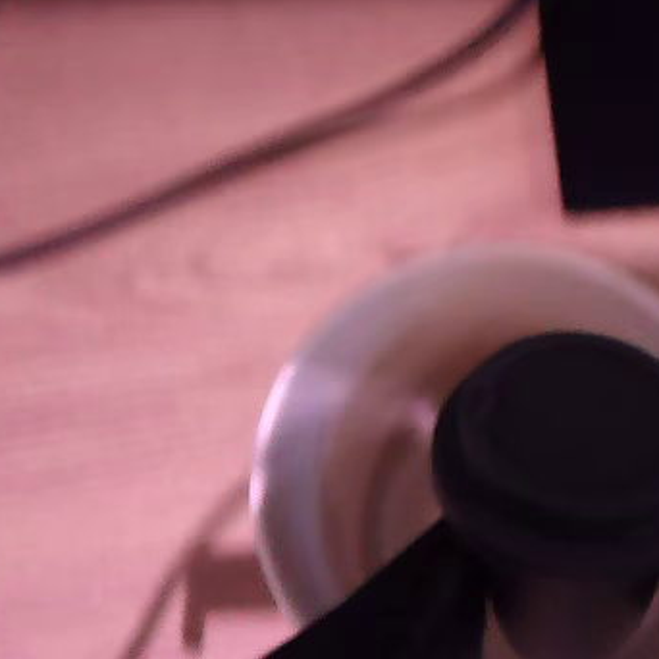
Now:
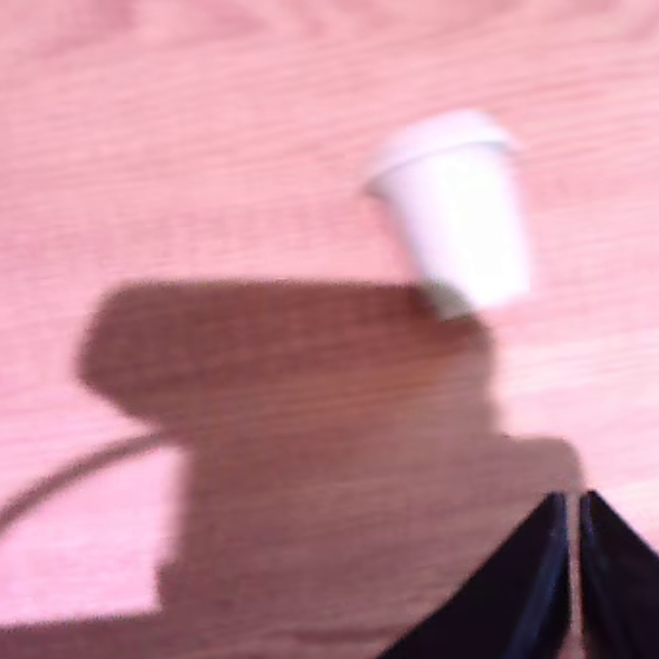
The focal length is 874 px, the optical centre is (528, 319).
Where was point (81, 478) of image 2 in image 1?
out of view
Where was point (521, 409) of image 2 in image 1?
out of view
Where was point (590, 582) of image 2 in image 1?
on the gripper
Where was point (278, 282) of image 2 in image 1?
out of view
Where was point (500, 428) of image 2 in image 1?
out of view
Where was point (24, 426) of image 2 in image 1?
out of view
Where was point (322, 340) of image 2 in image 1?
out of view
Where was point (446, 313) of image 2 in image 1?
out of view
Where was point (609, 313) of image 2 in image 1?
out of view
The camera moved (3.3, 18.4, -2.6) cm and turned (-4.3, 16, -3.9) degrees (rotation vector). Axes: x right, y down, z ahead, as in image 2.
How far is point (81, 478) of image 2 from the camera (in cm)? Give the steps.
Match in image 1: out of view, so can't triangulate
Estimated depth: about 18.6 cm
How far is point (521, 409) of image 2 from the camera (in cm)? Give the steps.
Match in image 1: out of view, so can't triangulate
Estimated depth: about 22.0 cm
